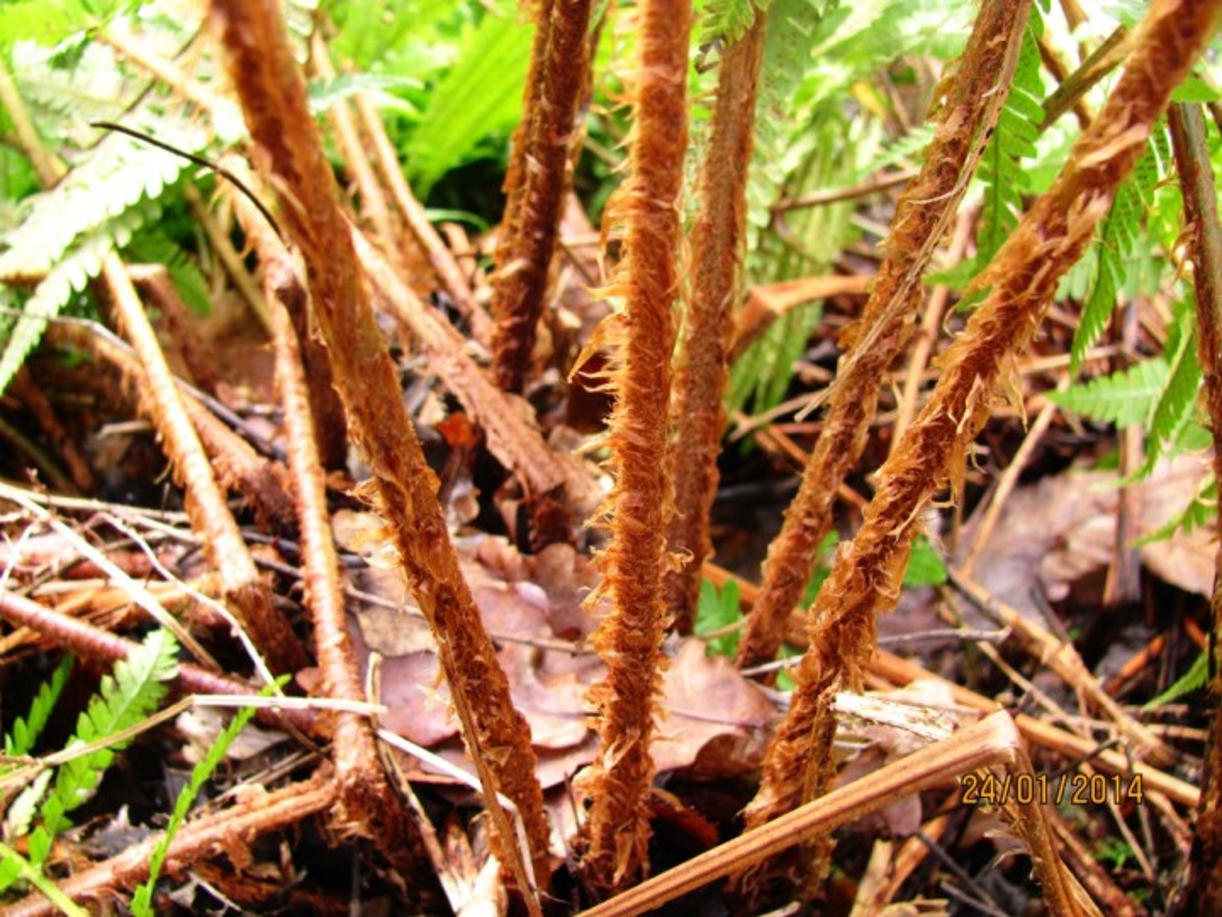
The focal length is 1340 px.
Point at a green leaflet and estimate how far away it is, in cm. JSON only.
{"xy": [104, 724], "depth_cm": 41.6}
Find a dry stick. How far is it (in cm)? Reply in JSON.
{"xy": [330, 612], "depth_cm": 44.7}
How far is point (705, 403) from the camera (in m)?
0.435
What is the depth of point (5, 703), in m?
0.483
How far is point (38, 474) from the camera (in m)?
0.563
